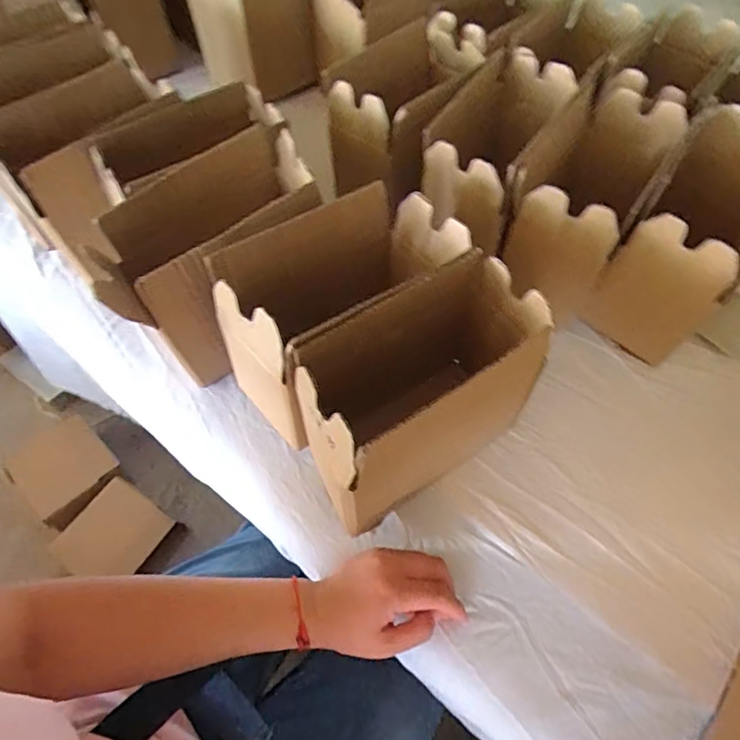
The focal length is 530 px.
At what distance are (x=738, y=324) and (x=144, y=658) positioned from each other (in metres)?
0.65

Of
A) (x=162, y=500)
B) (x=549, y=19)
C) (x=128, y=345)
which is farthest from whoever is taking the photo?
(x=162, y=500)

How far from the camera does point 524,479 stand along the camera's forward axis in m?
0.51

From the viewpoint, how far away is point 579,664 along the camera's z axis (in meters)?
0.42

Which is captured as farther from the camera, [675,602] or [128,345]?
[128,345]

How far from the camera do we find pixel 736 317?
57.7cm

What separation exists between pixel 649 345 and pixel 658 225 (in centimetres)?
14.5

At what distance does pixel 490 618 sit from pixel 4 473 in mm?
1269

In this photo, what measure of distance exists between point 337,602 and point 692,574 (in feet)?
1.01

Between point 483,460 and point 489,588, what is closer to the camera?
point 489,588

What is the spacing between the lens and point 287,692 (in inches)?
20.62

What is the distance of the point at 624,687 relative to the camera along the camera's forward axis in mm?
410

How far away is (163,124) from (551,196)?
16.54 inches

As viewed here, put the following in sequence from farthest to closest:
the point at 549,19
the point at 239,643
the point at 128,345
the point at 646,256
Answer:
the point at 549,19 → the point at 128,345 → the point at 646,256 → the point at 239,643

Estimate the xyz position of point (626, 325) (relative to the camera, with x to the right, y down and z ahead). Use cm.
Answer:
(27.1, -4.7, 55.9)

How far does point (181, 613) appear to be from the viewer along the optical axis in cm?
40.3

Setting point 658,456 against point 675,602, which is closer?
point 675,602

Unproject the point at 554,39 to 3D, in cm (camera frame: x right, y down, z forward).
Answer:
(25.7, -46.0, 73.9)

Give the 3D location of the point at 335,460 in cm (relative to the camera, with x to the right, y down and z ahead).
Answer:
(-2.4, 6.4, 37.5)

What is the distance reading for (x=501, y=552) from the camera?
0.47 meters

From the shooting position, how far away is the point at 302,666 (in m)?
0.55

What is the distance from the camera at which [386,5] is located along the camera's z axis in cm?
70.2

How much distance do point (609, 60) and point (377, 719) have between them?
2.397 feet
